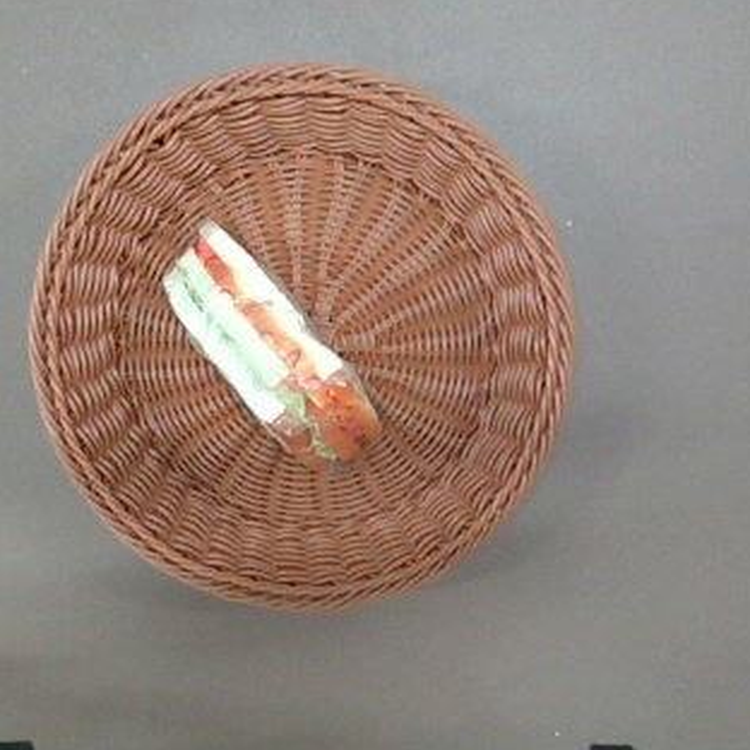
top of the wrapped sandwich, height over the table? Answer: It reaches 13.4cm.
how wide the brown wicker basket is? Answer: That'd be about 28.9cm.
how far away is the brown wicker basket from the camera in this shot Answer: Around 53.5cm.
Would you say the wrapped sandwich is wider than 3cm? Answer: Yes.
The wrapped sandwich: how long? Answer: 15.0cm end to end.
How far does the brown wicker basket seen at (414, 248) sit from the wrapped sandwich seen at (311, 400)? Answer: Just about 14.6cm.
